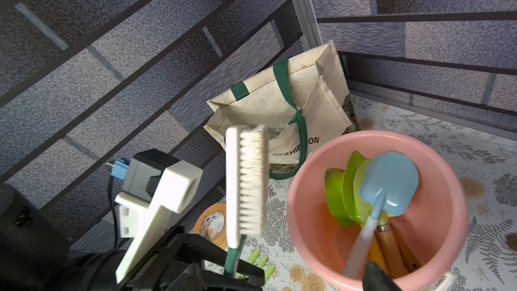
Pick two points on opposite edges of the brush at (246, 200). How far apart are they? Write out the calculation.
Real size ≈ 3.0 cm
Edges: (226, 200), (265, 201)
Size in the image = √((265 − 226)² + (201 − 200)²) = 39 px
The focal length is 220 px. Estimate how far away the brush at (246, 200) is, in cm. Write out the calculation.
Distance from the camera = focal length × real size / size in the image = 220 × 3.0 / 39 = 16.9 cm
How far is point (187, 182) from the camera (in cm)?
16.1
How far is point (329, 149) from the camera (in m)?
0.36
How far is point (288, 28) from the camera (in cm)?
63.6
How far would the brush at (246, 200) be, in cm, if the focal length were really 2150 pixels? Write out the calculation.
Distance from the camera = focal length × real size / size in the image = 2150 × 3.0 / 39 = 165.4 cm
